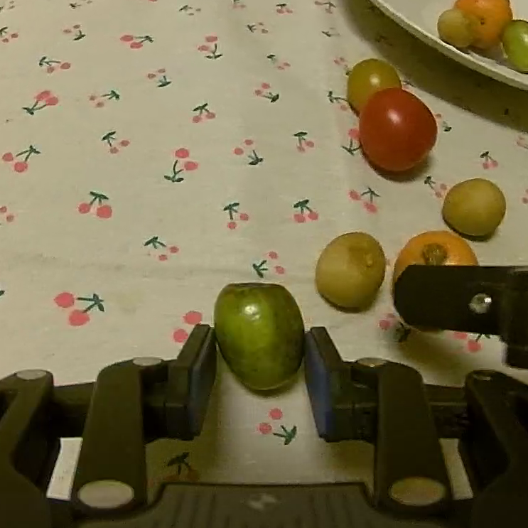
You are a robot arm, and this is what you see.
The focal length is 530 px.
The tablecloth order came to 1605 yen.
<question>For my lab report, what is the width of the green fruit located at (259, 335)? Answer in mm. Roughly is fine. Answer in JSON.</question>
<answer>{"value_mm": 25}</answer>
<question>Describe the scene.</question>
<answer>A dark gripper reaches over a pale tablecloth printed with small cherries, with a shiny green fruit between its jaws. Several small round fruits in red, orange and yellowish tones lie to the right. Part of a white plate with more of them shows in the top right corner.</answer>
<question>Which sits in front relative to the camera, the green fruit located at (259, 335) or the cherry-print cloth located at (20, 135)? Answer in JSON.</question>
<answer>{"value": "green fruit"}</answer>
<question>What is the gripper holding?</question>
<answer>It has a small, shiny green fruit between its jaws.</answer>
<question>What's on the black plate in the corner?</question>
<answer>The plate is white; it holds small round fruits.</answer>
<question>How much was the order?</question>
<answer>1605 yen</answer>
